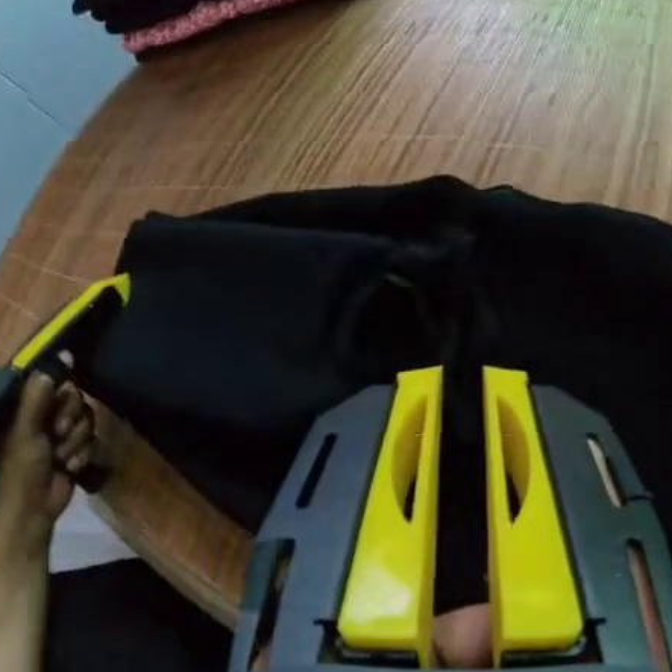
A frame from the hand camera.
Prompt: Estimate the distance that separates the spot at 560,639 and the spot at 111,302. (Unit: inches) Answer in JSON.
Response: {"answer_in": 14.0}

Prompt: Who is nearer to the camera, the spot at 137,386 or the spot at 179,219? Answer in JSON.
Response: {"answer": "spot at 137,386"}

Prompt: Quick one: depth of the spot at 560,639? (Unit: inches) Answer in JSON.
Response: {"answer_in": 1.8}

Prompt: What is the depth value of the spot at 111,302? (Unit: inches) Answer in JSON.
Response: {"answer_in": 12.7}

